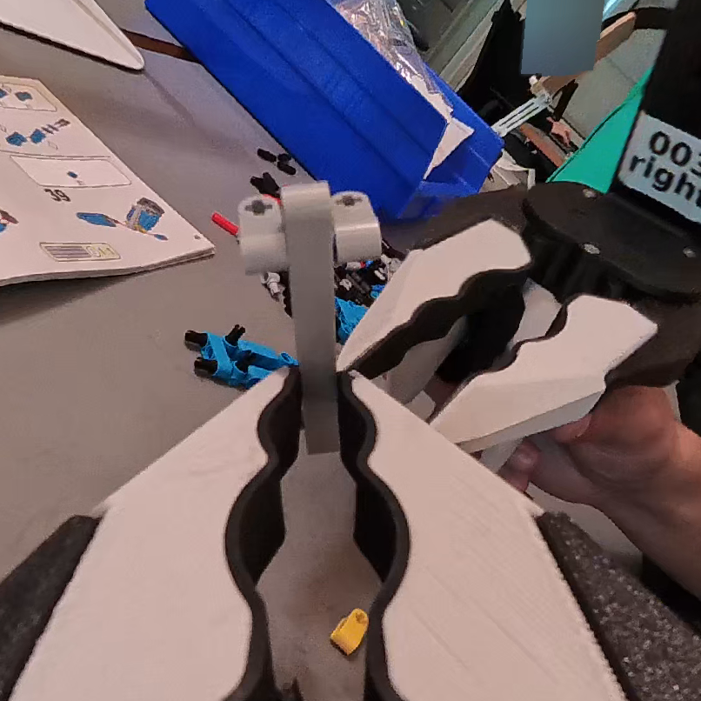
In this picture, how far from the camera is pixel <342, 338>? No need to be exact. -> Approximately 39 cm.
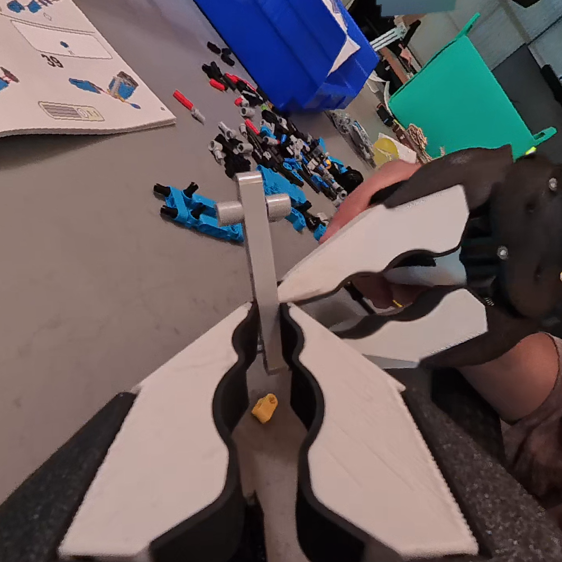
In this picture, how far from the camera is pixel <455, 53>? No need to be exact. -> Approximately 133 cm.
